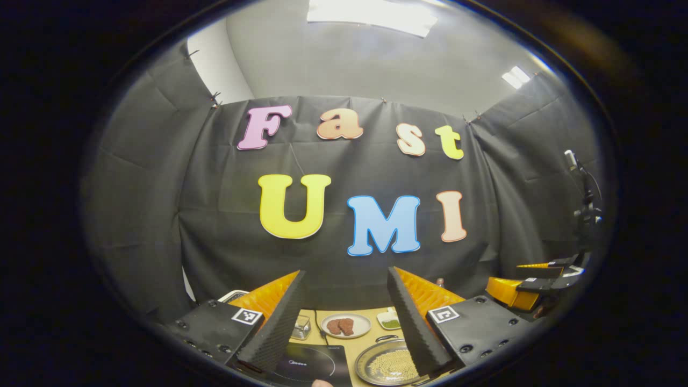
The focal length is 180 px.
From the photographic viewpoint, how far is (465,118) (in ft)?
3.666

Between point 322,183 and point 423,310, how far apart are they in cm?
77.2

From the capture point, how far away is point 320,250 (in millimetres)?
752

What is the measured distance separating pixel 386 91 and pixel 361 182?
6.525 feet

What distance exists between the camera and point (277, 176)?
79.6cm

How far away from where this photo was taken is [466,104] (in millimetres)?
1775

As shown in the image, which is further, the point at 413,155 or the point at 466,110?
the point at 466,110

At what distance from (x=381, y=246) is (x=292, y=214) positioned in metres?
0.464

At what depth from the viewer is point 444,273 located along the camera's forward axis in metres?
0.783

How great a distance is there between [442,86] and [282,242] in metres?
2.745

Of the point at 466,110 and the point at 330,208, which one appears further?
the point at 466,110

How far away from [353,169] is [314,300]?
30.78 inches

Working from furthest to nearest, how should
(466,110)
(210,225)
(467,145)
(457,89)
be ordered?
1. (466,110)
2. (457,89)
3. (467,145)
4. (210,225)

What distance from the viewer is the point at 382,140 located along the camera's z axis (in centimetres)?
91.4

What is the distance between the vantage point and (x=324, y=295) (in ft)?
2.323

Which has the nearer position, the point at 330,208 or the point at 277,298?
the point at 277,298

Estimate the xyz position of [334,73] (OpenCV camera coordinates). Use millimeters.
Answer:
(-113, -1813, 1701)

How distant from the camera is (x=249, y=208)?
74.8cm

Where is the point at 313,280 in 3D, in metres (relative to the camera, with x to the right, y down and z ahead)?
(-0.141, 0.456, 0.717)

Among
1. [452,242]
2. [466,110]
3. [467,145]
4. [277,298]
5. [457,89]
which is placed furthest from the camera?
[466,110]

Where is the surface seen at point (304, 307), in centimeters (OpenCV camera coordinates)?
(-19.7, 64.2, 68.4)

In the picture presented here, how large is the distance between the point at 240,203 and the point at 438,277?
1.170m

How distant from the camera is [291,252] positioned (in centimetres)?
73.3
